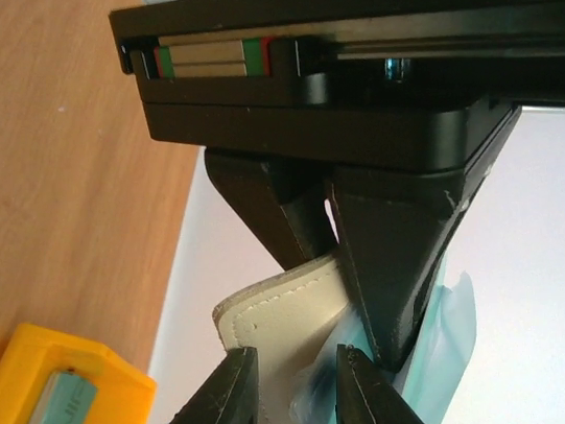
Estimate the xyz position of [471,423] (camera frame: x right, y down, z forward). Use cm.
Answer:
(25.4, 28.4, 53.2)

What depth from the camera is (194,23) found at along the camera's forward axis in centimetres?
7.3

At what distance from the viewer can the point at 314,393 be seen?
9.2cm

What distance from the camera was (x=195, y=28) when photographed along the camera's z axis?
0.073 m

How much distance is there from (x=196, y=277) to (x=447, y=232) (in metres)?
0.643

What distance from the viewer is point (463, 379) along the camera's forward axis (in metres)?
0.553

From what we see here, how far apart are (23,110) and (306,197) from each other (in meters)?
0.371

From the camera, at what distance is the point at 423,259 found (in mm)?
69

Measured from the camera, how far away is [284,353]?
91mm

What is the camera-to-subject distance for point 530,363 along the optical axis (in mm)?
547

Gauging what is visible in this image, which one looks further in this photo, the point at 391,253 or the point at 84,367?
the point at 84,367

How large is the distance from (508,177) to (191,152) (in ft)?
1.715

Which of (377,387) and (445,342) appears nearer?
(377,387)

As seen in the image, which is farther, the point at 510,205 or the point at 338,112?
the point at 510,205

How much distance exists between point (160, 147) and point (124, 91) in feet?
0.362

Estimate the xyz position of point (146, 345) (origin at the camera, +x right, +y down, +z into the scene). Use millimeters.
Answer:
(-198, 195, 599)

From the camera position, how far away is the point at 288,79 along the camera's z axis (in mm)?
64

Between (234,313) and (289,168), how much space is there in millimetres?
33

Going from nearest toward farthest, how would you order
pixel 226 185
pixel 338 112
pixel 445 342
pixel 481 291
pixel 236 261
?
pixel 338 112 < pixel 226 185 < pixel 445 342 < pixel 481 291 < pixel 236 261

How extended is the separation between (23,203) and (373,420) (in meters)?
0.397

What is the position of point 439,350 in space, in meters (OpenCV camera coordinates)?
(0.050, 0.044, 0.128)

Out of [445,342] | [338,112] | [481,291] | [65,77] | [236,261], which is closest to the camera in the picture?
[338,112]

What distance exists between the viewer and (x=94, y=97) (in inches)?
17.87
